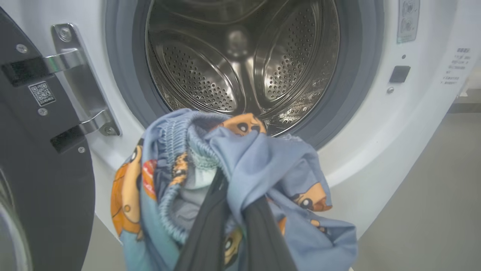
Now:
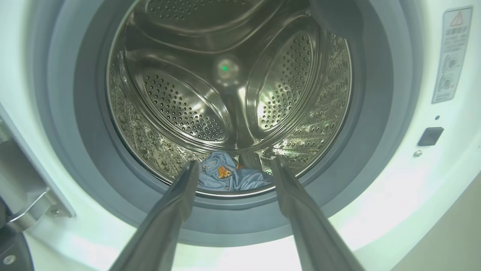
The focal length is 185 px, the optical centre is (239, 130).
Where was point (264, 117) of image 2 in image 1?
[271, 87]
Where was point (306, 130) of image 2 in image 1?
[309, 97]
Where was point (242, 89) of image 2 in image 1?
[251, 58]
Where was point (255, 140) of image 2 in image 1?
[263, 110]
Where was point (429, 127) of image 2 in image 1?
[397, 66]
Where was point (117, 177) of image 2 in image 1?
[153, 106]
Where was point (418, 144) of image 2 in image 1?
[390, 81]
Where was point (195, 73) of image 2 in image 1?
[209, 43]
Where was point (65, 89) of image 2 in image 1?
[126, 26]
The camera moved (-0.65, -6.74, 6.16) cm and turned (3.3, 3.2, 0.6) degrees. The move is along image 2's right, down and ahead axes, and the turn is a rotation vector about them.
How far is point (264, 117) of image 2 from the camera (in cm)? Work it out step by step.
Same point in image 1: (271, 87)
Lens distortion: small
Without the rotation = (271, 87) rotated by (-3.3, -3.2, -0.6) degrees = (260, 98)
Parallax in y = 98 - 117 = -19 px
Pixels from centre = 98 - 130 = -32 px
Depth = (focal length × move down - pixels from centre × move ahead) / parallax = (185 × (-6.74) - (-32) × 6.16) / (-19) = (-1246.9 - (-197.12)) / (-19) = -1049.78 / (-19) = 55.3 cm
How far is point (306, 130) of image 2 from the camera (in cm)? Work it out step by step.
Same point in image 1: (309, 97)
Lens distortion: small
Without the rotation = (309, 97) rotated by (-3.3, -3.2, -0.6) degrees = (297, 108)
Parallax in y = 108 - 130 = -22 px
Pixels from centre = 108 - 130 = -22 px
Depth = (focal length × move down - pixels from centre × move ahead) / parallax = (185 × (-6.74) - (-22) × 6.16) / (-22) = (-1246.9 - (-135.52)) / (-22) = -1111.38 / (-22) = 50.5 cm
